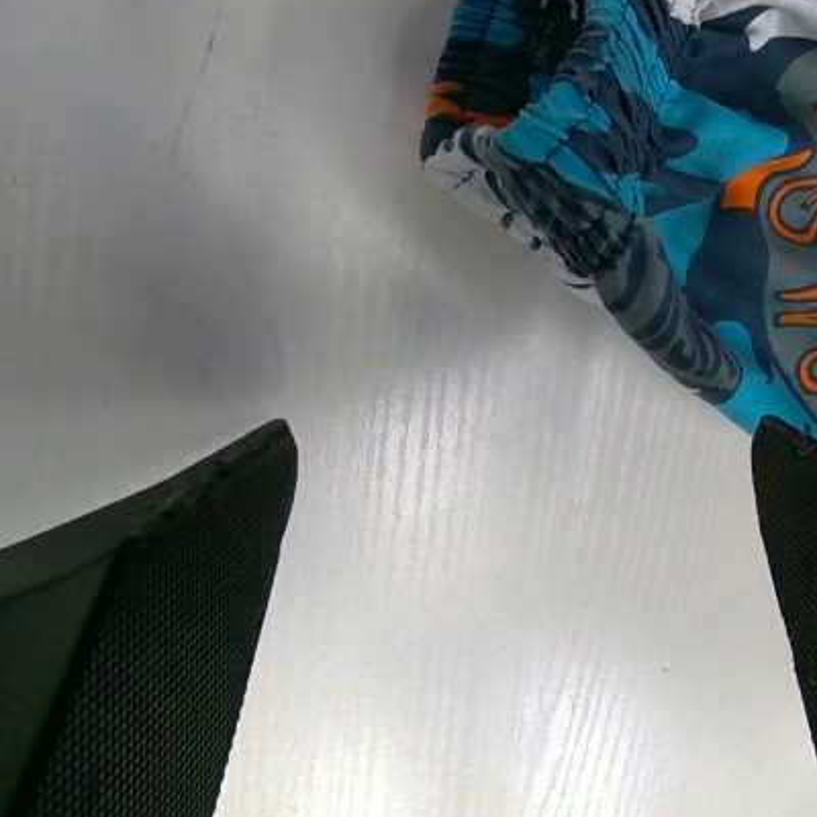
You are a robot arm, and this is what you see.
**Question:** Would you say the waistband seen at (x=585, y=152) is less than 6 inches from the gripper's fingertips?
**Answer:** yes

